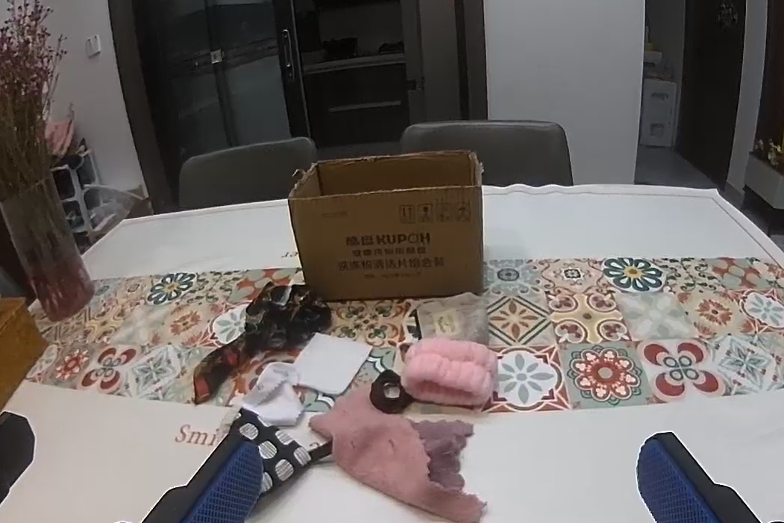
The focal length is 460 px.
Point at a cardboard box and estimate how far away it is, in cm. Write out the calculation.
Location: (377, 224)
Opposite edges: (295, 233), (481, 221)
Size in the image = √((481 − 295)² + (233 − 221)²) = 186 px
Real size ≈ 22.7 cm
Depth = focal length × real size ÷ size in the image = 460 × 22.7 ÷ 186 = 56.1 cm
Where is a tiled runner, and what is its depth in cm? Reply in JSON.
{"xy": [585, 332], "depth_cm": 52.6}
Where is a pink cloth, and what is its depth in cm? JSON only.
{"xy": [398, 457], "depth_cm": 38.7}
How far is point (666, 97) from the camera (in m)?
3.264
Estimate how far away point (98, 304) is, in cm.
64.8
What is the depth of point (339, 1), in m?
3.081
